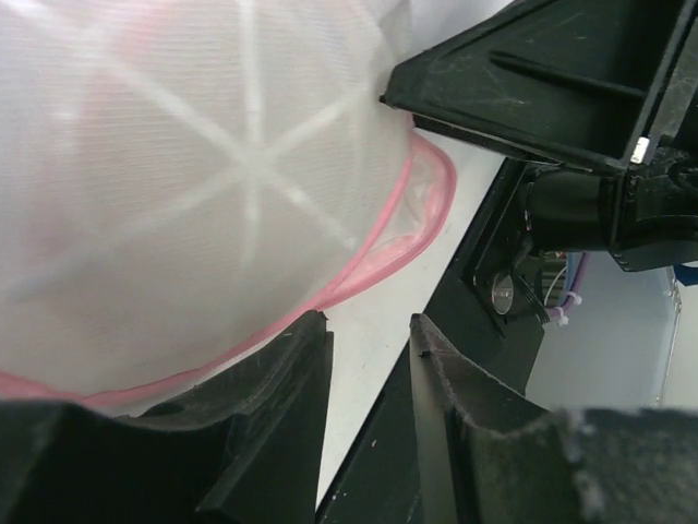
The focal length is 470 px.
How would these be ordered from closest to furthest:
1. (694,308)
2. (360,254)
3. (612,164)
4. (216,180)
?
1. (612,164)
2. (216,180)
3. (360,254)
4. (694,308)

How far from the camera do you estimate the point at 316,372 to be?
4.56 inches

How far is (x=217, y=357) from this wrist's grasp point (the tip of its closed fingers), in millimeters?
68

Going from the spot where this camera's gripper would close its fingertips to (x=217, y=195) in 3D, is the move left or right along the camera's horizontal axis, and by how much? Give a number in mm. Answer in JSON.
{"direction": "left", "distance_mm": 53}

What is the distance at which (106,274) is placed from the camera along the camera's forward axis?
0.157 meters

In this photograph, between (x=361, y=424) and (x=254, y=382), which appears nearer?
(x=254, y=382)

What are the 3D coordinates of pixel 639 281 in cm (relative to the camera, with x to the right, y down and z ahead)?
(38.4, 2.5, 59.4)

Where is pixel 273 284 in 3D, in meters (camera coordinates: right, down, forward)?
(-0.031, 0.009, 0.201)

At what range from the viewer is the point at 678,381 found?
781 millimetres

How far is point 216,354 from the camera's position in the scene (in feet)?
0.605

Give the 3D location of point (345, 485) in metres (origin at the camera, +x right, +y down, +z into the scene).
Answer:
(-0.002, 0.110, 0.231)

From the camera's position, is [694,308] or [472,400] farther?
[694,308]

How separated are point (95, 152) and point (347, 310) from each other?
0.409 feet

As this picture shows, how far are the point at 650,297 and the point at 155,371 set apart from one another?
684 millimetres

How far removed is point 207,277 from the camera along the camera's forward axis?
18.1cm

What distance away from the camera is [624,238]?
283mm

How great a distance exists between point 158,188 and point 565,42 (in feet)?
0.477

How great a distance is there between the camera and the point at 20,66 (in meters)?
0.142

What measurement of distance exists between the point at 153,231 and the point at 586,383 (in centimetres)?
45.2

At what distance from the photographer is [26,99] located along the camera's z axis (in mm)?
143

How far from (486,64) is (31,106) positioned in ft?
0.458

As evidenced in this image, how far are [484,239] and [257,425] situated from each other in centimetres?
26.6

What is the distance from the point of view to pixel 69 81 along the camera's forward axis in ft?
0.493

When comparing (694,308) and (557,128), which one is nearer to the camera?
(557,128)

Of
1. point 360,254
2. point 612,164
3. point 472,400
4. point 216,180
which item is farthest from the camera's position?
point 360,254

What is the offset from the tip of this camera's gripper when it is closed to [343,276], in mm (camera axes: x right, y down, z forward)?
(-8, -12, 80)

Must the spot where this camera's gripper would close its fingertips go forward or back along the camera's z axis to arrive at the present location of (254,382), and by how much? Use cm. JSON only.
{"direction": "back", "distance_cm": 6.1}
